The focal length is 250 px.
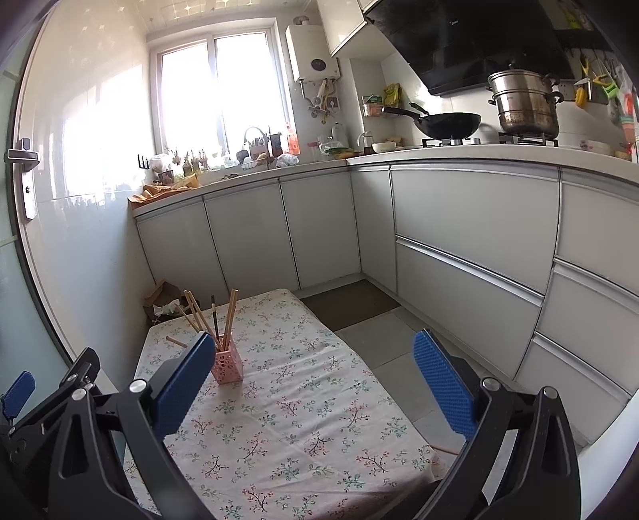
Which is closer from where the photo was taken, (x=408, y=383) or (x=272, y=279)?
(x=408, y=383)

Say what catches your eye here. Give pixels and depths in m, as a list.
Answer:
- wok [447, 122]: 0.778 m
- thin wooden stick [445, 450]: 0.468 m

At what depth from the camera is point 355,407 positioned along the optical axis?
0.418 metres

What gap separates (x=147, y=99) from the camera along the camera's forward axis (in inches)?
48.89

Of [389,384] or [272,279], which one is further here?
[272,279]

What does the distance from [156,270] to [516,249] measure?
152.6cm

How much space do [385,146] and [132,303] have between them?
4.973ft

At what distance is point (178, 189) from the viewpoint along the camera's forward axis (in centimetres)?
106.3

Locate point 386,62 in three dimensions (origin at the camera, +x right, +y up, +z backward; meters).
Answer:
(0.522, 1.484, -1.292)

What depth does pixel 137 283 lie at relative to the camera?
92.4 centimetres

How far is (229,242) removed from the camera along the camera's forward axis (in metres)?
1.216

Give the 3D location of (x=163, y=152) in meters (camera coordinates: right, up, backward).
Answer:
(-1.149, 0.851, -1.460)

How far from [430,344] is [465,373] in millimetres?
23

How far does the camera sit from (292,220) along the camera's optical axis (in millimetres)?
1292

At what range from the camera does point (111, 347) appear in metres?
0.575

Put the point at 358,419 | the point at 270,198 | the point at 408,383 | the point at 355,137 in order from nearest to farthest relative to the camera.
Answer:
1. the point at 358,419
2. the point at 408,383
3. the point at 270,198
4. the point at 355,137

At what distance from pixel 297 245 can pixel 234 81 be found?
4.777 feet

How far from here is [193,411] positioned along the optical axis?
17.34 inches
